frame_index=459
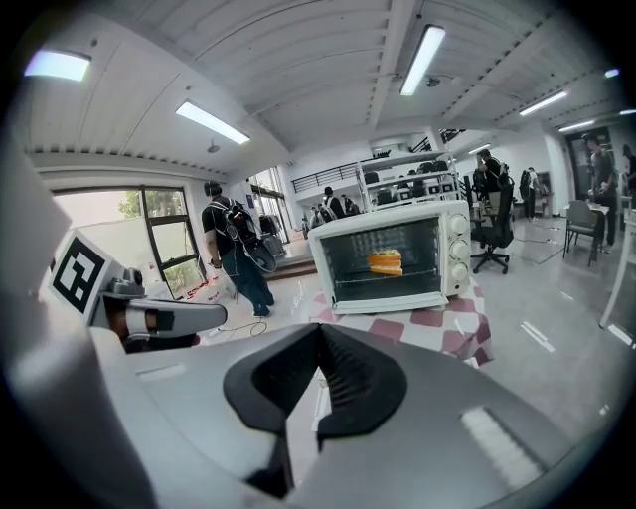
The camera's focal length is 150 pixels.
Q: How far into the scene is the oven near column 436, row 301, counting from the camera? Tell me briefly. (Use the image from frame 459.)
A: That's 1.1 feet.
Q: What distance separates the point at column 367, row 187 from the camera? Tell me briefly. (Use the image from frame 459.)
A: Its depth is about 8.2 feet.
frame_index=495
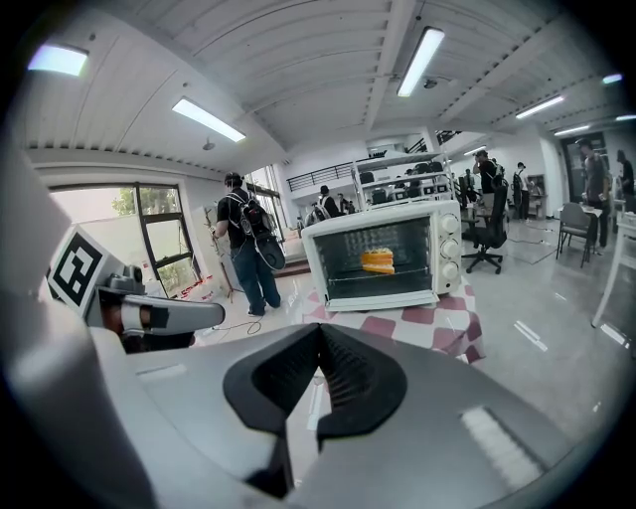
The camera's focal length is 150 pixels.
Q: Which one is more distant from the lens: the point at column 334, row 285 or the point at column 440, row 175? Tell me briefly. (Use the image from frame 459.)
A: The point at column 440, row 175 is deeper.
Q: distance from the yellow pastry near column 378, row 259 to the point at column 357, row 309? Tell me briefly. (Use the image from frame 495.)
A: roughly 0.5 feet
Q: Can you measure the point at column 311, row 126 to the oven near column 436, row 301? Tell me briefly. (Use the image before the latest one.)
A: roughly 11.0 feet
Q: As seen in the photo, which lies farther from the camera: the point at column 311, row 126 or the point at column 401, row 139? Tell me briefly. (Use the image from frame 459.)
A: That would be the point at column 401, row 139.
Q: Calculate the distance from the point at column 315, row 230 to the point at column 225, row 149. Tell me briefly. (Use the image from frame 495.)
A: About 10.5 feet.
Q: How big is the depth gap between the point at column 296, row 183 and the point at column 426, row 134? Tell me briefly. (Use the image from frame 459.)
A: It's 9.4 feet farther away.
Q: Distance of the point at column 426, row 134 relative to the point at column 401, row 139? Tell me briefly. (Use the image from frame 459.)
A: My estimate is 4.2 feet.
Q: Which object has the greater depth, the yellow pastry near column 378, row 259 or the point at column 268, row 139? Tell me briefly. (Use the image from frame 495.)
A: The point at column 268, row 139 is deeper.
